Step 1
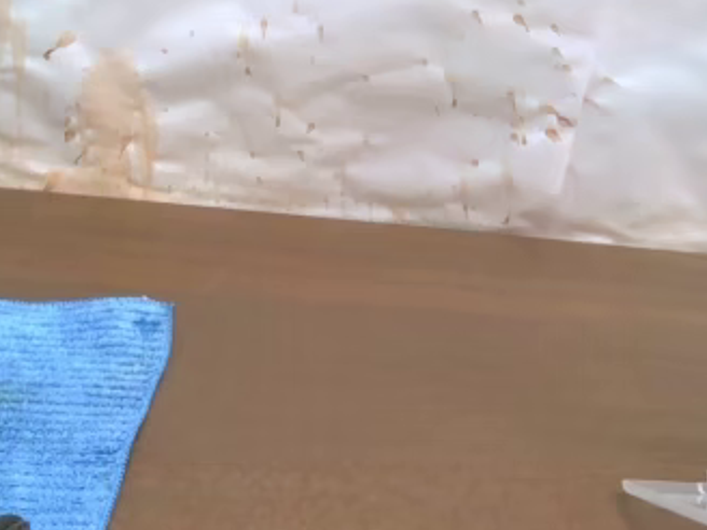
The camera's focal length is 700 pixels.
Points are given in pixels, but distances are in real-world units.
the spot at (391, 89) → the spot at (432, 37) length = 52 mm.
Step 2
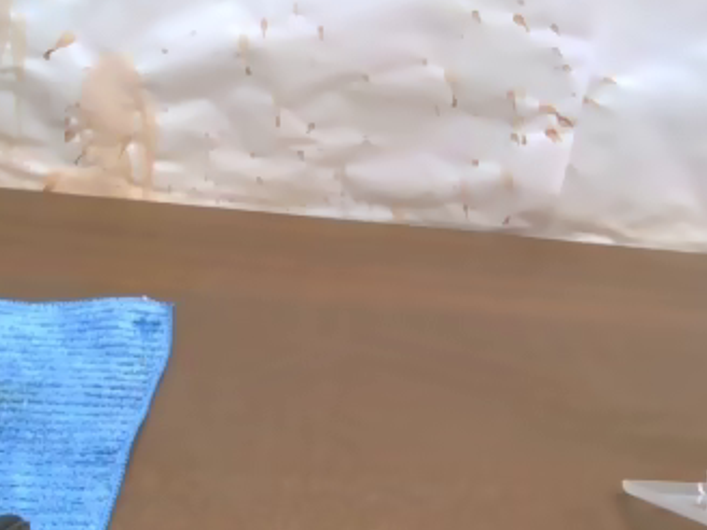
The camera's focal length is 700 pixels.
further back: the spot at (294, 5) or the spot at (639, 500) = The spot at (294, 5).
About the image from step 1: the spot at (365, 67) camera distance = 579 mm.
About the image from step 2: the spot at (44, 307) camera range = 433 mm.
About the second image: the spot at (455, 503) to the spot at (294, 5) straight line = 399 mm.
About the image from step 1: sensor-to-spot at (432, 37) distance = 574 mm.
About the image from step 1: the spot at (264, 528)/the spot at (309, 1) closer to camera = The spot at (264, 528).
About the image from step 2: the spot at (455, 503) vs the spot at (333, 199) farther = The spot at (333, 199).
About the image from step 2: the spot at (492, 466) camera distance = 364 mm.
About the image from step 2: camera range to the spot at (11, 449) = 324 mm.
